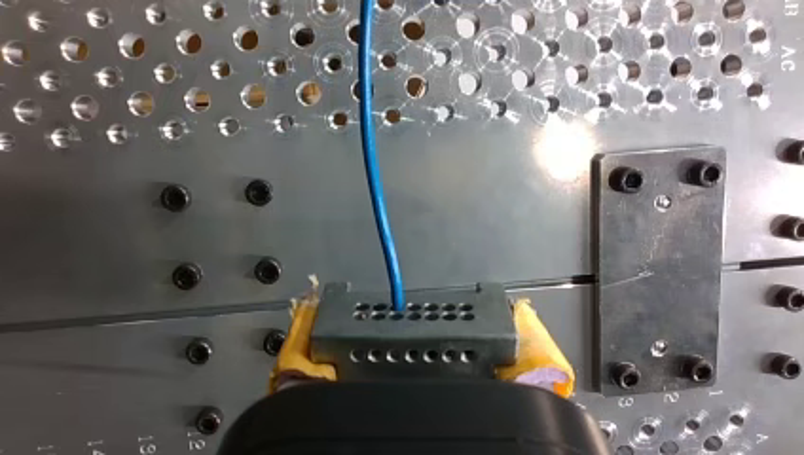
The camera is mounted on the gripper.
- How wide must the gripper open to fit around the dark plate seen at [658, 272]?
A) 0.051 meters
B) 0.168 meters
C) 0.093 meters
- A) 0.051 meters
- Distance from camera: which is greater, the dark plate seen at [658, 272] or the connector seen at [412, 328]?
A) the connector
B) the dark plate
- B) the dark plate
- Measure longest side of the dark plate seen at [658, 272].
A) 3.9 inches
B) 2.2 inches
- A) 3.9 inches
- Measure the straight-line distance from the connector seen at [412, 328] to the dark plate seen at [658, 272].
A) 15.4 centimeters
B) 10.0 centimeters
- A) 15.4 centimeters
